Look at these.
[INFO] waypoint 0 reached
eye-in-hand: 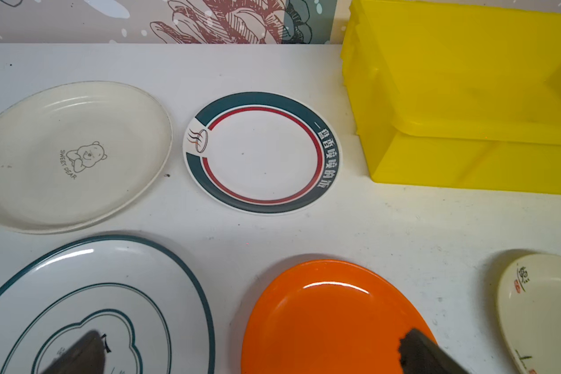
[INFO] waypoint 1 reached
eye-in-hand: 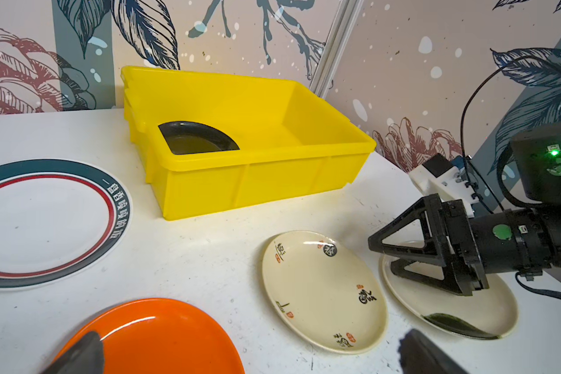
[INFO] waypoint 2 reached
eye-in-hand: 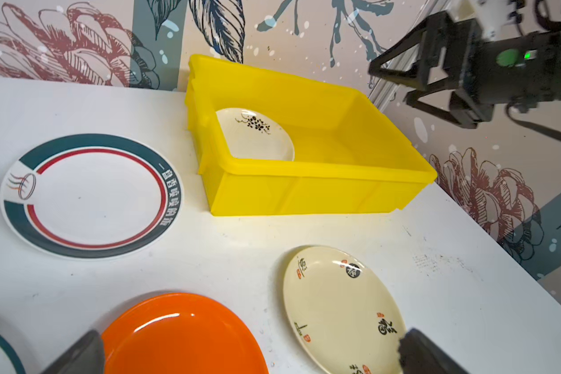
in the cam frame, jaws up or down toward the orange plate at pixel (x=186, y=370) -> That's a move down.
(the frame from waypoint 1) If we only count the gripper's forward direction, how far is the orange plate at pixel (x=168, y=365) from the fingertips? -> Estimated 10 cm.
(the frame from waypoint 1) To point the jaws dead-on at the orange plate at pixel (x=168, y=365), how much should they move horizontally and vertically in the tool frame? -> That's 7 cm left and 16 cm down.
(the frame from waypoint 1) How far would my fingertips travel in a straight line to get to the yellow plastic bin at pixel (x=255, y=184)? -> Close to 33 cm.
